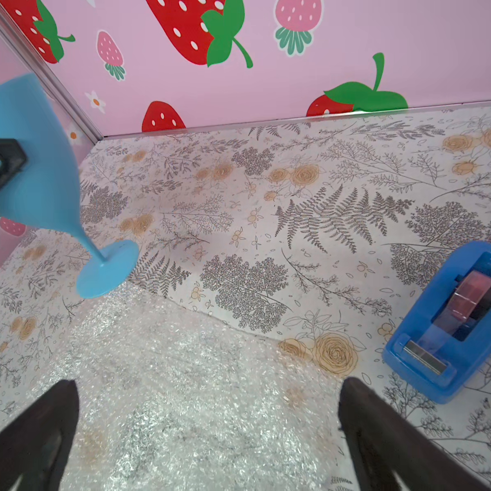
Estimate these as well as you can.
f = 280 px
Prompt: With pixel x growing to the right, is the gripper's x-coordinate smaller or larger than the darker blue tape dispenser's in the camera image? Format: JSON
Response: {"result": "smaller"}

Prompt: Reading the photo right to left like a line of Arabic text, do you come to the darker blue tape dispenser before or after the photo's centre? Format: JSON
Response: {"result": "before"}

